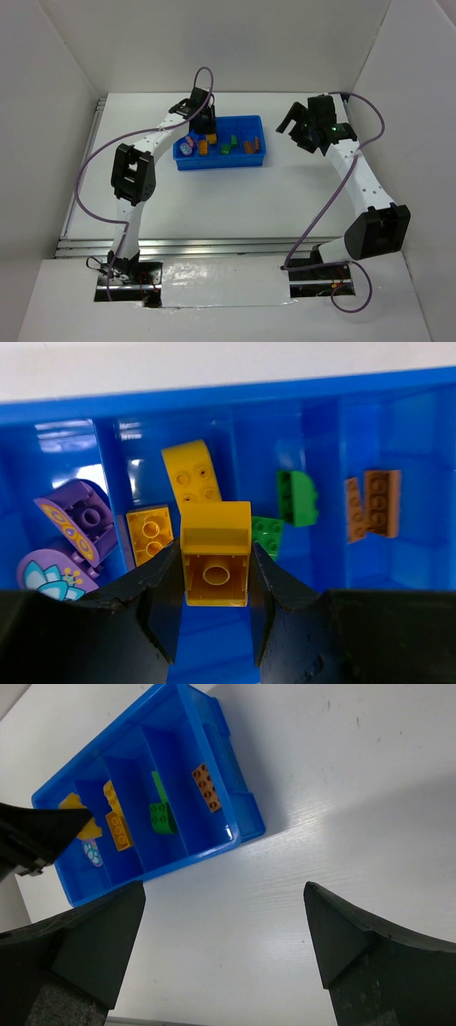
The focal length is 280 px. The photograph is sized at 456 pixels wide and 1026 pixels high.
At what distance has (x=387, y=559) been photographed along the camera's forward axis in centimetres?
28.9

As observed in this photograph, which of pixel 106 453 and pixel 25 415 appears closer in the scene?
pixel 25 415

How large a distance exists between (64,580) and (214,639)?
0.12 meters

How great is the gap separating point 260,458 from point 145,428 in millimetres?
98

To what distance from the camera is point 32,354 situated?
0.652ft

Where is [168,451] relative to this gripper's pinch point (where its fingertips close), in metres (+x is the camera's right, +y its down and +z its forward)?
(-0.036, -0.063, 0.048)

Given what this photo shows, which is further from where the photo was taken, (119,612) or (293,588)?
(293,588)

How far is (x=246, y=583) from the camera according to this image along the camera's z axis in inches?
5.44

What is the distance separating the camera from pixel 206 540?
131 mm

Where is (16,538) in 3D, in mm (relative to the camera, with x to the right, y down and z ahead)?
(-154, 17, 201)

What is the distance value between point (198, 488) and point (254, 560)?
0.326ft

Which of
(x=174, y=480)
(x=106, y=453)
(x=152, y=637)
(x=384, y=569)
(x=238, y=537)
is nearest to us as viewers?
(x=152, y=637)

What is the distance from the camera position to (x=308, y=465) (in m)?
0.25

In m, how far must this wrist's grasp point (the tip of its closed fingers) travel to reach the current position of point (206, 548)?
0.02

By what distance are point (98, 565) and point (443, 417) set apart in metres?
0.28

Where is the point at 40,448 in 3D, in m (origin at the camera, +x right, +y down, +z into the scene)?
(-0.139, -0.050, 0.205)

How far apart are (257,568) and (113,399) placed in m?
0.11

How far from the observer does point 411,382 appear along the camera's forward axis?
0.582ft

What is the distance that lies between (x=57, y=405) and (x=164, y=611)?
115mm

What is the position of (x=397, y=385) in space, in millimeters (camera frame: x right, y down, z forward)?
(108, -83, 176)

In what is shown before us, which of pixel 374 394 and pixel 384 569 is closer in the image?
pixel 374 394

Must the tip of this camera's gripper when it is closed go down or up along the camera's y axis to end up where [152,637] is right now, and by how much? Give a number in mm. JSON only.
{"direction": "down", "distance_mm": 19}

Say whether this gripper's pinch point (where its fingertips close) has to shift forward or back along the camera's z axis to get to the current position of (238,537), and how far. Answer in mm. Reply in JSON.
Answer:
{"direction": "back", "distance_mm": 20}

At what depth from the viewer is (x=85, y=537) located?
0.632 feet

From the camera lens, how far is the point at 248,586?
0.14 metres

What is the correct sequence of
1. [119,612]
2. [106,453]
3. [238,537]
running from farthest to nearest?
[106,453] > [238,537] > [119,612]

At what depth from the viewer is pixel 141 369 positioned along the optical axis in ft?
0.71
